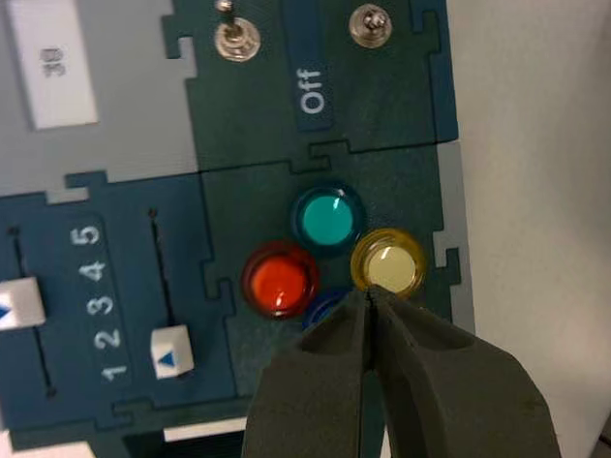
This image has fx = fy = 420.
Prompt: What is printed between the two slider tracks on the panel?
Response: The numbers 1 to 5 are printed between the two slider tracks.

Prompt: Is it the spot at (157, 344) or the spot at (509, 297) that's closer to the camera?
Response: spot at (157, 344)

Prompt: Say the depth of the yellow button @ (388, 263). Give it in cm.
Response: 17.3

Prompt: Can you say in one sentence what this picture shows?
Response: It shows a control panel with sliders, toggle switches and colored round buttons, with dark gripper fingers reaching in over it.

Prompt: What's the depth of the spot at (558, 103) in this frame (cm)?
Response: 25.4

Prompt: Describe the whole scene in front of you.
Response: A panel made of interlocking dark green, blue and gray pieces lies on a pale surface. It has two white slider caps beside the numbers 1 to 5, metal toggle switches near the word Off, and a cluster of round buttons in red, green, yellow and blue. Your dark gripper fingers reach in from the bottom edge, partly covering the blue button.

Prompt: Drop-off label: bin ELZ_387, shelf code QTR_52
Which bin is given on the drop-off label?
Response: The bin on the label is ELZ_387.

